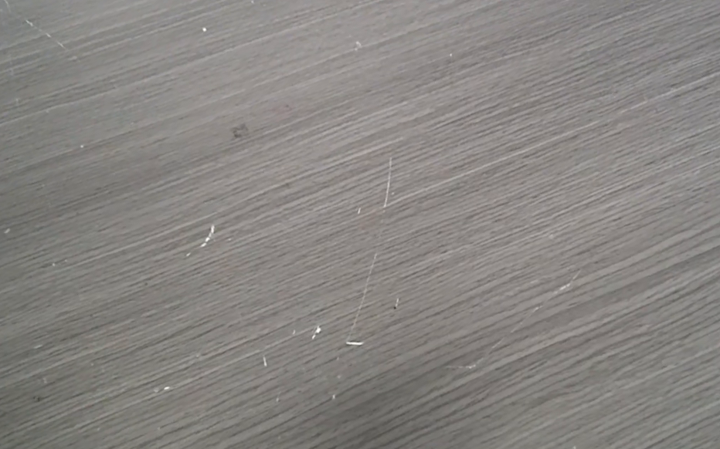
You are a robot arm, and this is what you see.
- Is the point at (582, 96) less than 23 centimetres out from the lens?
- no
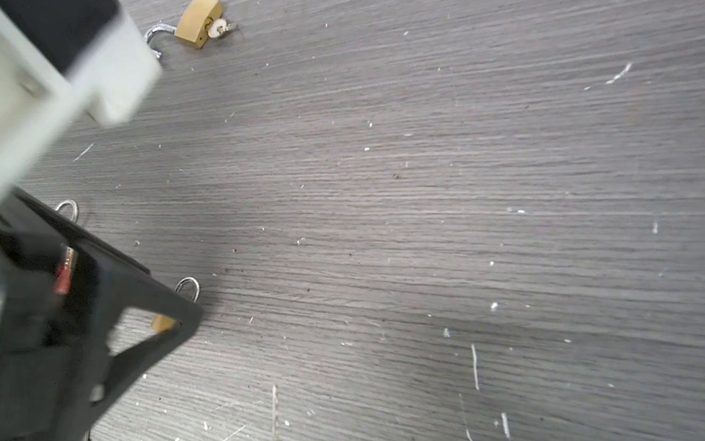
- Is the point at (463, 72) less than 32 centimetres out from the lens?
- yes
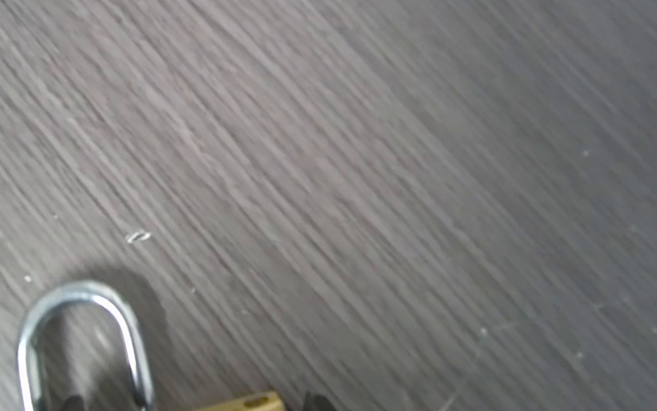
- Is the point at (466, 349) less than 5.5 centimetres out from the lens?
- no
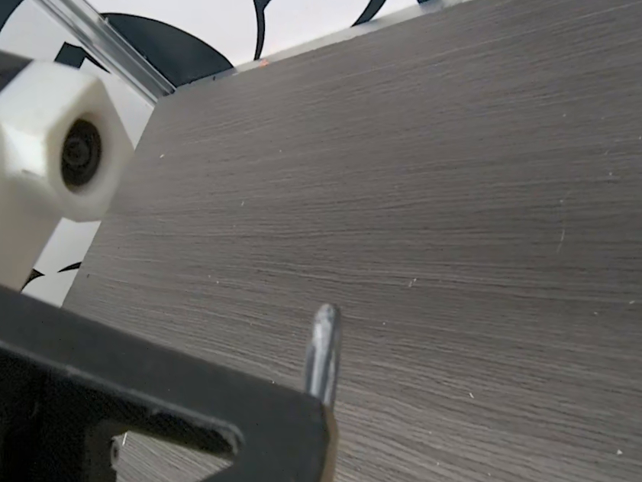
- Is the point at (235, 393) less than 5 centimetres out from the lens?
- no
